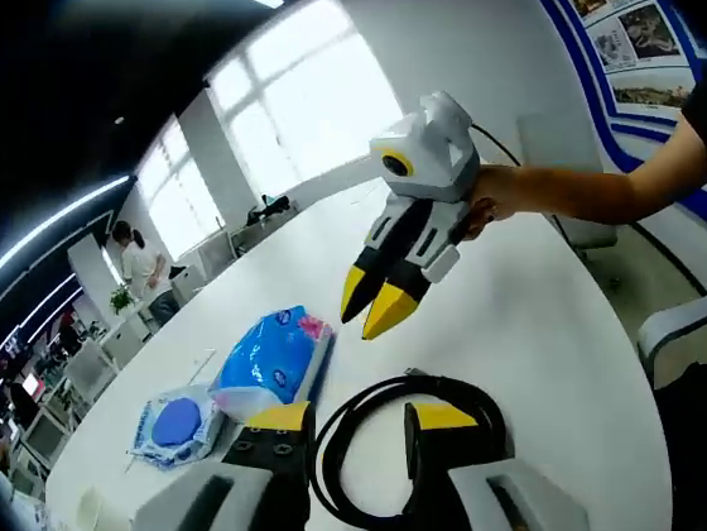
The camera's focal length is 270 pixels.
The range from the camera to the surface at [321, 363] is 0.288 m.
Measured in 3D, the distance from the surface at [447, 75] to the surface at [321, 363] is 2.133 m.
The camera is separated from the surface at [164, 142] by 3.014 m.
